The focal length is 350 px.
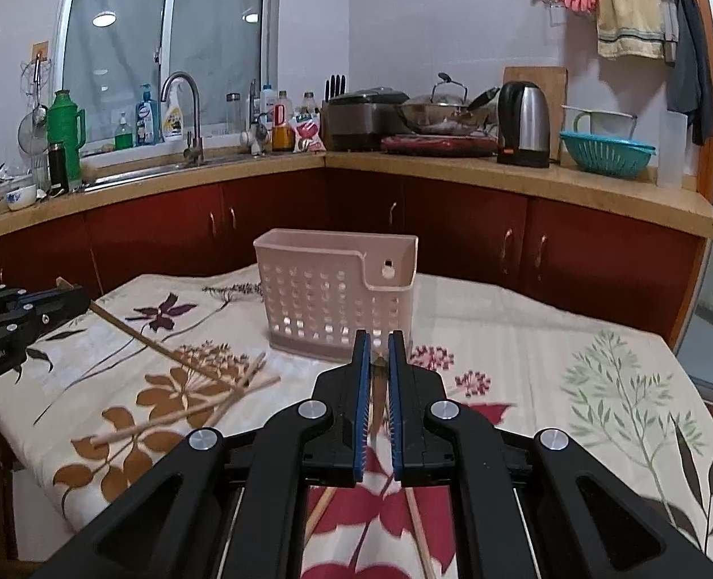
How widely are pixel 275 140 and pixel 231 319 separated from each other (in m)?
1.12

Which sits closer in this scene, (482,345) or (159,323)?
(482,345)

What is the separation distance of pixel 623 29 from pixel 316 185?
115.9 centimetres

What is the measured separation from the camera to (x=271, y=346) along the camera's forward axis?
46.1cm

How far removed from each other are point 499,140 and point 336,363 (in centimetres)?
73.9

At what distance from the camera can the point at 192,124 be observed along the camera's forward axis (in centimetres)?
131.9

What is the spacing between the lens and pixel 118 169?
1124 millimetres

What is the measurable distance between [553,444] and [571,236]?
0.67 m

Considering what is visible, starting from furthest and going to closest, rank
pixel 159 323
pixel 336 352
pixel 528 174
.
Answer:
pixel 528 174 → pixel 159 323 → pixel 336 352

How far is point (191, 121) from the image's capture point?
130.9 cm

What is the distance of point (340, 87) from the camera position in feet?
4.43

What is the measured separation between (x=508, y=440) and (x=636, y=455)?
1.055 ft

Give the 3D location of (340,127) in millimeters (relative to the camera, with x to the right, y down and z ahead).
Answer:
(-64, -594, 1194)

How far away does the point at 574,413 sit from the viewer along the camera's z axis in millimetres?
312

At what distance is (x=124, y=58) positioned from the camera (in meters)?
1.09

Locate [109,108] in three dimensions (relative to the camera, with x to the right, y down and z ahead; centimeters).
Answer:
(-116.8, -79.1, 115.5)

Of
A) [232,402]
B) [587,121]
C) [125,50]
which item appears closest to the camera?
[232,402]

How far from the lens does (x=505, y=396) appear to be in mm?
356

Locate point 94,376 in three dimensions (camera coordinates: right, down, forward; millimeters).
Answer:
(-363, 130, 374)

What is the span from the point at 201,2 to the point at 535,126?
168.4cm

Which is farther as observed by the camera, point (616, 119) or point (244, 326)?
point (616, 119)

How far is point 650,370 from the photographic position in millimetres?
340
